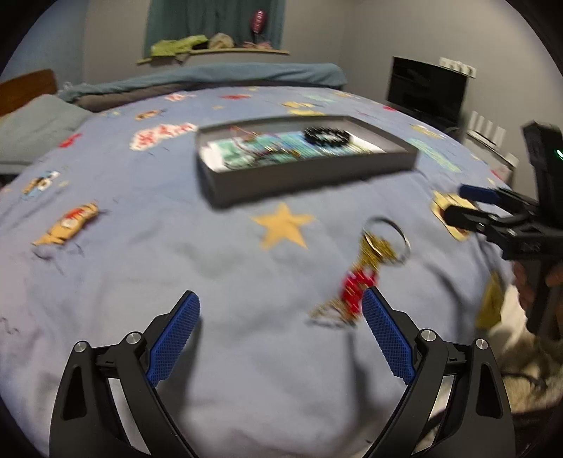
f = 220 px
estimated depth of the point at x=338, y=69 (centimeters): 109
the point at x=181, y=264 z distance from camera (centimeters): 15
the point at x=244, y=76 camera depth (centimeters): 98
the point at x=432, y=216 or the point at x=424, y=96 nearer camera: point at x=432, y=216
depth at the point at x=253, y=341 (centimeters): 12
spatial distance the point at x=244, y=76 to the point at x=309, y=177 (centimeters): 115
depth of the point at x=309, y=177 (centimeters): 21
